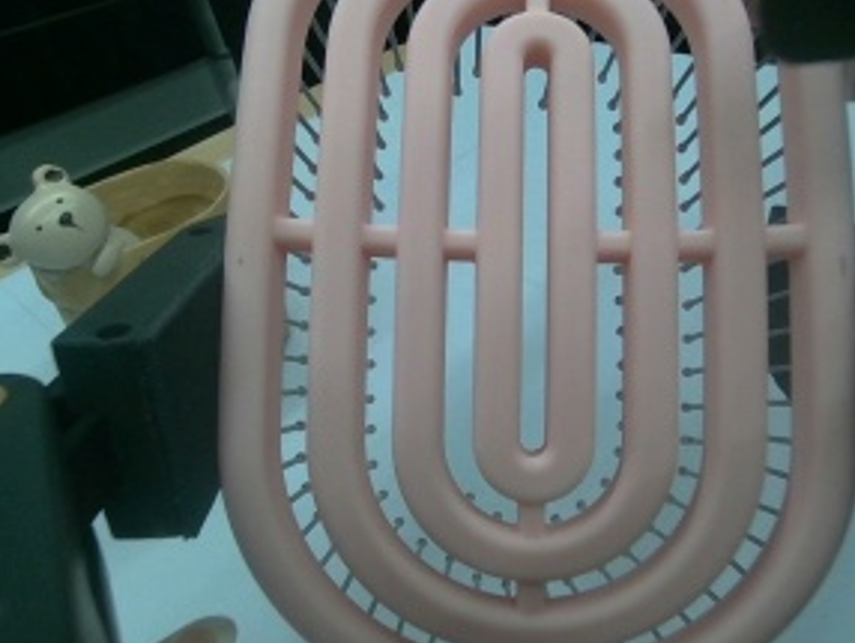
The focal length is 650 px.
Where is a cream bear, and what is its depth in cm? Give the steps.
Location: (64, 237)
Edge pixels: (37, 274), (96, 199)
Size in the image = √((96 − 37)² + (274 − 199)²) = 95 px
Actual size ≈ 3.0 cm
Depth = focal length × actual size / size in the image = 650 × 3.0 / 95 = 20.5 cm
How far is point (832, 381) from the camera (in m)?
0.07
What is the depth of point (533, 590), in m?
0.07
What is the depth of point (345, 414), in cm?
7.0
